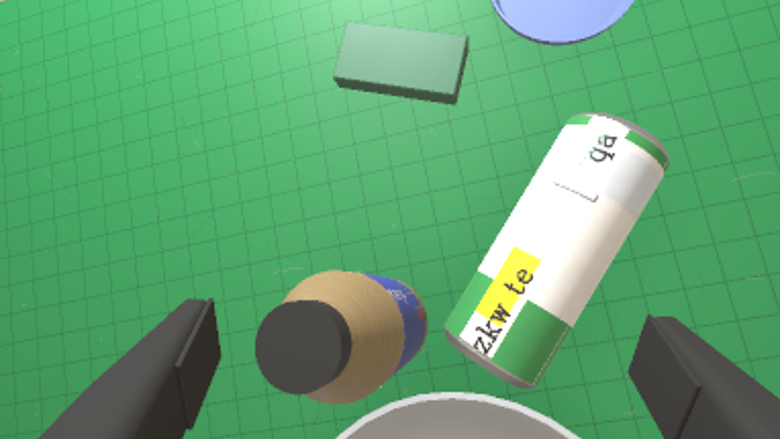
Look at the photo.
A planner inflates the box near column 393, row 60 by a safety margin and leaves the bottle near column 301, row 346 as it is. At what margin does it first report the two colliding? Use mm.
109

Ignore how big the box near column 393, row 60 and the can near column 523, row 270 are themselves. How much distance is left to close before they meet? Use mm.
62

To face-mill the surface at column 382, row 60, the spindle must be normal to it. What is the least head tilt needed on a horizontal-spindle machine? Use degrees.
90

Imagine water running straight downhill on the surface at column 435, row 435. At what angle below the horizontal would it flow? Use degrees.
43

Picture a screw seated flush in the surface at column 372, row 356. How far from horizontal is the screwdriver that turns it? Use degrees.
26

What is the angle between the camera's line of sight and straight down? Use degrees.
13

